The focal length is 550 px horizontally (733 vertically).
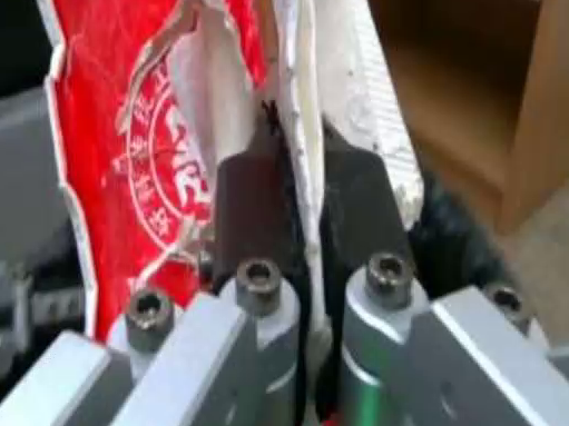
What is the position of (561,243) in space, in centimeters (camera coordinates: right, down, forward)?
(39.1, 3.0, 81.3)

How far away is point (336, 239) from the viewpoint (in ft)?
0.341

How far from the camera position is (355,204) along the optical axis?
11.2 cm

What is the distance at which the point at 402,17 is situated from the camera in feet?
3.549

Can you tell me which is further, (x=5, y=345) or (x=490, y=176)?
(x=490, y=176)

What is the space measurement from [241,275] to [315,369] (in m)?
0.022

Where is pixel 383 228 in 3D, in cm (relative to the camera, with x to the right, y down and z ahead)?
(1.9, 0.2, 10.7)

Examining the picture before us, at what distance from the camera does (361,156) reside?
0.124 metres

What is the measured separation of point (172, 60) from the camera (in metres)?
0.139

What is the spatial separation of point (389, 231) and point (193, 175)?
0.057 meters

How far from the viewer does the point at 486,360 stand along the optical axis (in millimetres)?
75

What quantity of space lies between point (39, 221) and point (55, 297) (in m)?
0.543

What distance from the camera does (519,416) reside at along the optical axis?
0.226 ft

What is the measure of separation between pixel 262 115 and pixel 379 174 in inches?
1.20

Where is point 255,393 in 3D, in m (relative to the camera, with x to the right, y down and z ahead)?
(-0.005, 0.021, 0.088)

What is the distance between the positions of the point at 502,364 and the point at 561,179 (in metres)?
0.900

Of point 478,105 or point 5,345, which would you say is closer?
point 5,345

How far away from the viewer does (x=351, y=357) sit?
0.096 meters

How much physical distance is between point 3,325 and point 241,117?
0.593 ft

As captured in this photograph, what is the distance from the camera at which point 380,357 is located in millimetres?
92
